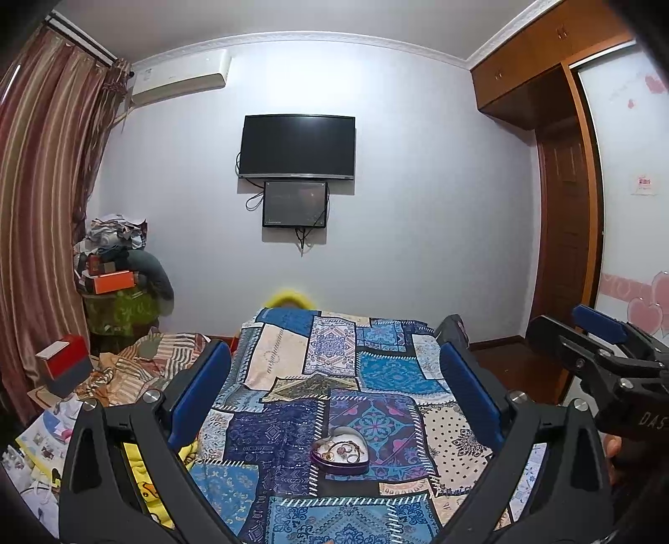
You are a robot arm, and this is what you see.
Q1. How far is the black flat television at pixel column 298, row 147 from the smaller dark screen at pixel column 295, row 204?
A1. 0.37 m

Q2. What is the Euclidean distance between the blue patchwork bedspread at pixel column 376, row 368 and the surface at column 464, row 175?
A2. 1.59 m

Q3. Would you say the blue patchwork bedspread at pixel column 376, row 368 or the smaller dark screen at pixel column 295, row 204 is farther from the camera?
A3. the smaller dark screen

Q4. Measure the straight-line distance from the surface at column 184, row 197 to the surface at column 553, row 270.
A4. 2.89 m

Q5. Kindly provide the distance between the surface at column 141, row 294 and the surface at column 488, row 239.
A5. 2.56 m

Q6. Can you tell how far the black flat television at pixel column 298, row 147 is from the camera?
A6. 1.47 m

